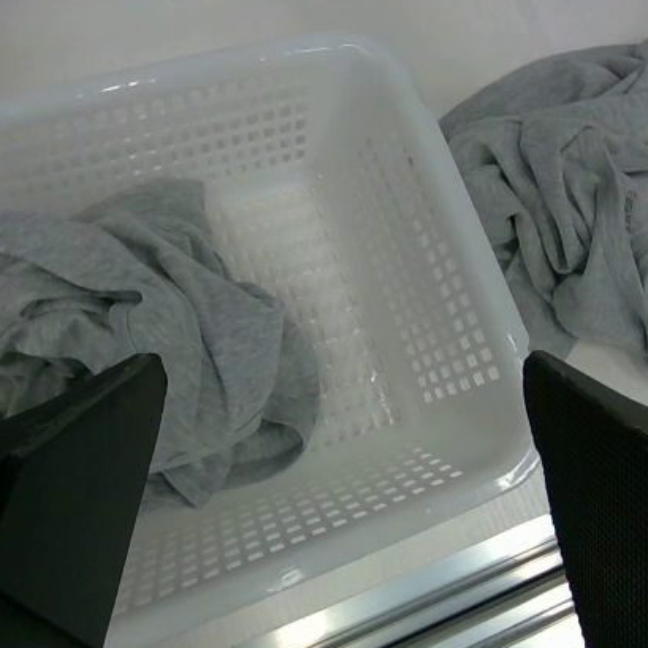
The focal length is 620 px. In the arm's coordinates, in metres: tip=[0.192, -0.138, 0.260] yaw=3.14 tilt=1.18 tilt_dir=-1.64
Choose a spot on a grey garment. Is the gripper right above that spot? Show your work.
Grey garment: pixel (588, 219)
Where the gripper would land: (284, 435)
Error right in the picture ≈ 0.177 m
Error up in the picture ≈ 0.125 m
Picture right, in the arm's axes = (cos(yaw), sin(yaw)) = (cos(3.14), sin(3.14)) = (-1.000, 0.002)
Picture up, in the arm's axes = (-sin(yaw), cos(yaw)) = (-0.002, -1.000)
Move = error right × picture right + error up × picture up = 0.177 × (-1.000, 0.002) + 0.125 × (-0.002, -1.000) = (-0.177, -0.125) m
Target = tip + move = (0.192, -0.138) + (-0.177, -0.125) = (0.015, -0.263) m
Length of the move = √((-0.177)² + (-0.125)²) = 0.217 m
Lined up (within 0.02 m)? 0.217 ≥ 0.02, so no
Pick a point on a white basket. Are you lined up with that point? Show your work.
White basket: pixel (338, 203)
Where the gripper would land: (284, 435)
Error right in the picture ≈ 0.033 m
Error up in the picture ≈ 0.155 m
Picture right, in the arm's axes = (cos(yaw), sin(yaw)) = (cos(3.14), sin(3.14)) = (-1.000, 0.002)
Picture up, in the arm's axes = (-sin(yaw), cos(yaw)) = (-0.002, -1.000)
Move = error right × picture right + error up × picture up = 0.033 × (-1.000, 0.002) + 0.155 × (-0.002, -1.000) = (-0.033, -0.155) m
Target = tip + move = (0.192, -0.138) + (-0.033, -0.155) = (0.159, -0.293) m
Length of the move = √((-0.033)² + (-0.155)²) = 0.158 m
Lined up (within 0.02 m)? 0.158 ≥ 0.02, so no
